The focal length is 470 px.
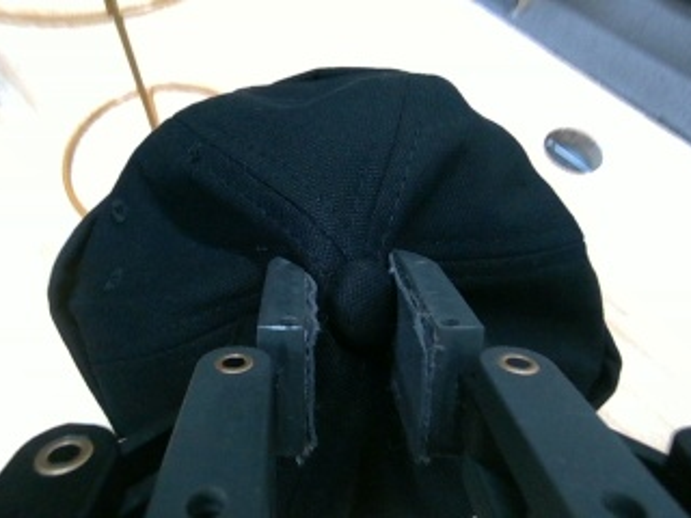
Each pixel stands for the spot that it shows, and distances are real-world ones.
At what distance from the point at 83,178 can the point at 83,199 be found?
22 millimetres

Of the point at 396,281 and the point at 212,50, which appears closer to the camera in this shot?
the point at 396,281

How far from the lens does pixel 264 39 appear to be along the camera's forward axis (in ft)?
1.454

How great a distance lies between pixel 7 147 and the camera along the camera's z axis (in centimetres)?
36.0

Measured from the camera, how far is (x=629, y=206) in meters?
0.391

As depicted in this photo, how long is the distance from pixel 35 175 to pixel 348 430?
36.7cm

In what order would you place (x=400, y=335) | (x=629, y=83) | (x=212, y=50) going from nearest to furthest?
1. (x=400, y=335)
2. (x=212, y=50)
3. (x=629, y=83)

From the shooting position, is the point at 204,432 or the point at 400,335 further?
the point at 400,335

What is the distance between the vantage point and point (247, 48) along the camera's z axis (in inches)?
17.17

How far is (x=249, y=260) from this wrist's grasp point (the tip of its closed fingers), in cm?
2.5

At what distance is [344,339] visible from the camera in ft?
0.320

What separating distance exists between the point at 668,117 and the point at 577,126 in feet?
3.654

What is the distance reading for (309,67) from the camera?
16.98 inches

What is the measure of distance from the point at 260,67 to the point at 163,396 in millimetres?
376

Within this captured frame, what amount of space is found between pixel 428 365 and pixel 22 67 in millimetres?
486

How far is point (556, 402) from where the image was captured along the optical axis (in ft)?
0.208

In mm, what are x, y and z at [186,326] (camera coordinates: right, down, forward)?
(-39, 17, 112)

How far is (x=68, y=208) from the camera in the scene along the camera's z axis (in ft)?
1.116

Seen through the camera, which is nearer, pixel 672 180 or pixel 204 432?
pixel 204 432

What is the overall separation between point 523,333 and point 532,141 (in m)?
0.331

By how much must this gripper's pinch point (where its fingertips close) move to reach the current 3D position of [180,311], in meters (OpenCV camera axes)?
(-0.041, 0.007, 0.000)

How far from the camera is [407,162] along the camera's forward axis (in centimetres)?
11.4

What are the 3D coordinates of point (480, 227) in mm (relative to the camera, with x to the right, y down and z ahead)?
(33, -8, 120)

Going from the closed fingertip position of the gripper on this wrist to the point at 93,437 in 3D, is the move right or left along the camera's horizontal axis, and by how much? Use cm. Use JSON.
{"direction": "left", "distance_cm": 3.2}

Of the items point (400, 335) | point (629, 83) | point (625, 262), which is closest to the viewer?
point (400, 335)

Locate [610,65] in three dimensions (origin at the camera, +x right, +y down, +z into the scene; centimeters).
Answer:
(74.2, -54.5, 137.4)

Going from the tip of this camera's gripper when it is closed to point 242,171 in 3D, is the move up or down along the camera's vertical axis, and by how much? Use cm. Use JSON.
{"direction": "up", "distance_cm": 2.7}
